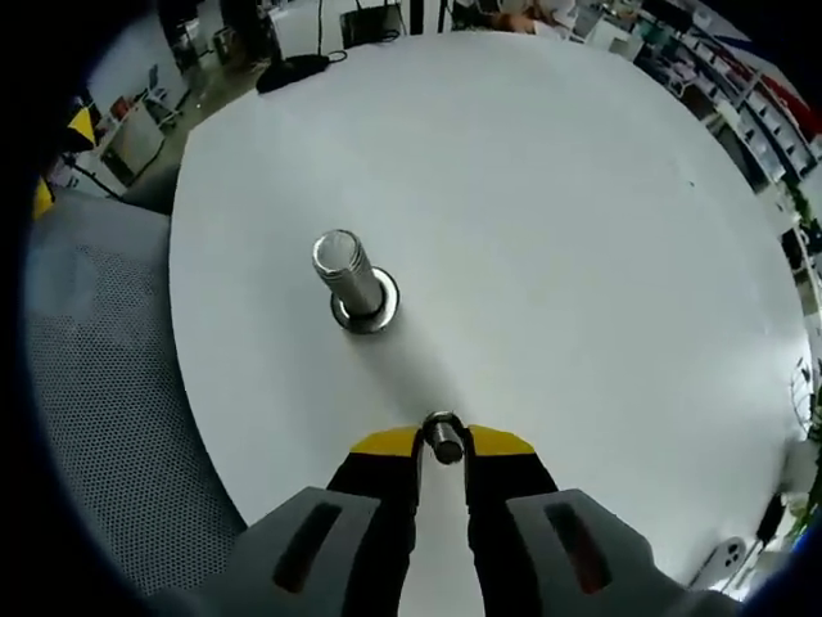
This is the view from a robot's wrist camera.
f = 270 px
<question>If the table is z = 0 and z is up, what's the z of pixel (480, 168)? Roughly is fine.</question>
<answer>0 millimeters</answer>
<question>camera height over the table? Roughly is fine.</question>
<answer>150 millimeters</answer>
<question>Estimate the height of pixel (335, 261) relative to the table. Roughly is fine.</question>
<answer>68 millimeters</answer>
